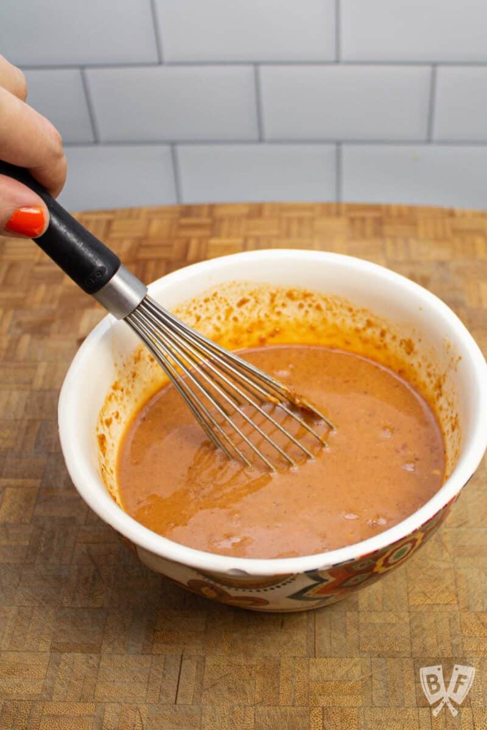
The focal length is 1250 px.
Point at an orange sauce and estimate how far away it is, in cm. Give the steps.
Location: (307, 493)
Edge pixels: (120, 493), (441, 435)
Size in pixels = sqrt((441 - 120)^2 + (493 - 435)^2) = 326 px
Real size: about 12.2 cm
Depth = focal length * real size / size in pixels = 1250 * 12.2 / 326 = 46.8 cm
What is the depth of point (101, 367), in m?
0.474
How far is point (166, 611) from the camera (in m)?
0.451
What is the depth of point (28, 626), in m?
0.452
